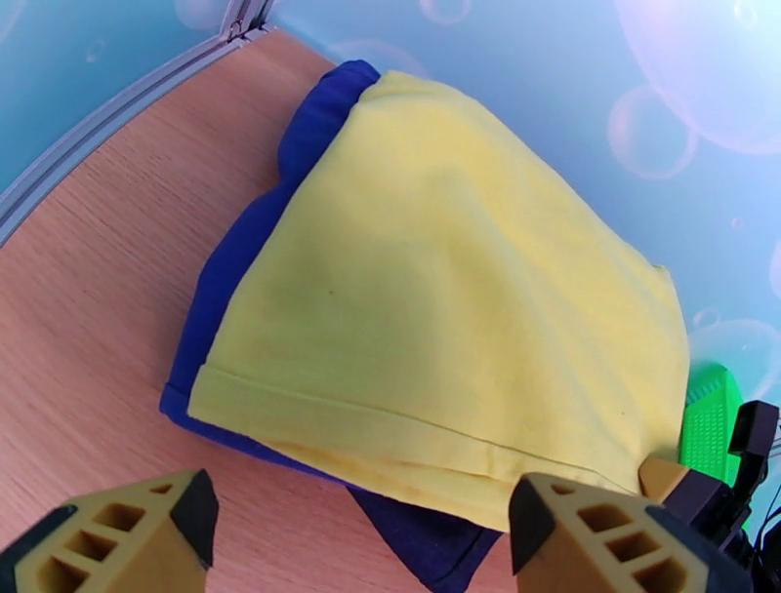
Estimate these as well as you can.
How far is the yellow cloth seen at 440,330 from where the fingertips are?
The yellow cloth seen at 440,330 lies roughly 10 cm from the fingertips.
